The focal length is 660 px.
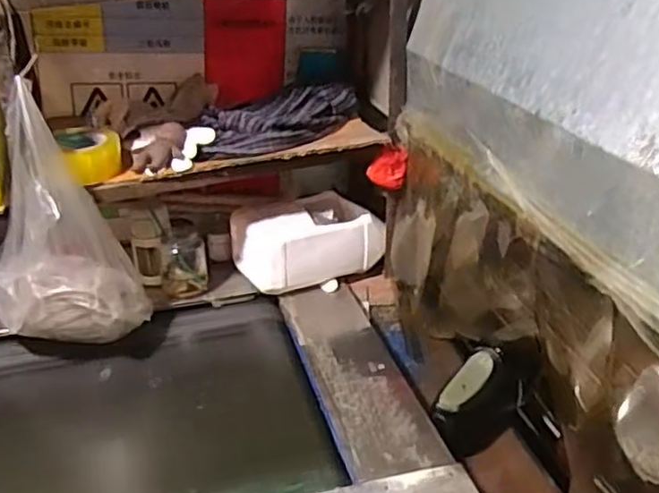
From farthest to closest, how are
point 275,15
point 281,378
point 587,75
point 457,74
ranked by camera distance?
point 275,15 → point 281,378 → point 457,74 → point 587,75

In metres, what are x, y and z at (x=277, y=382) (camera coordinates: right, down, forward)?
(-0.079, 0.203, 0.994)

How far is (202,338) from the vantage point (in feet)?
3.638

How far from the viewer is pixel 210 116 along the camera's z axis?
3.588 feet

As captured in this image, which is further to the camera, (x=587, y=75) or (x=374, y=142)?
(x=374, y=142)

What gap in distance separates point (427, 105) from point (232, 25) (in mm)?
387

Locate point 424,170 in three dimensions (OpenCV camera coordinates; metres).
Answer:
(0.153, -0.123, 1.053)

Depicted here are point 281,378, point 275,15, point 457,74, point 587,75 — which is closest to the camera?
point 587,75

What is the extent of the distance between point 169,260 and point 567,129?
0.758 meters

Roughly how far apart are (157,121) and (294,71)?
0.310 metres

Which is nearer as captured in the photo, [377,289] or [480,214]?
[480,214]

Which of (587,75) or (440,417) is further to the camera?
(440,417)

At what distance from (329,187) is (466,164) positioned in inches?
18.25

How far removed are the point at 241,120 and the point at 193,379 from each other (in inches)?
16.61

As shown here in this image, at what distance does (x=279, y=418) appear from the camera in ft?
3.018

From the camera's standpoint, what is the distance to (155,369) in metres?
1.039

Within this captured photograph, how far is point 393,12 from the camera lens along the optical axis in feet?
3.613

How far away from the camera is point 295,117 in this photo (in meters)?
1.124

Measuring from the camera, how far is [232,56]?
1207 mm

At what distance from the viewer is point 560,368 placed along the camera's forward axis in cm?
97.2

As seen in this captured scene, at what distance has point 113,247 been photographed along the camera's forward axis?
1.029 m

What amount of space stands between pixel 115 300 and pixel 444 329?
555 mm

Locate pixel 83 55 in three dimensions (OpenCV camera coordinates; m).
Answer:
(-0.427, -0.333, 1.115)
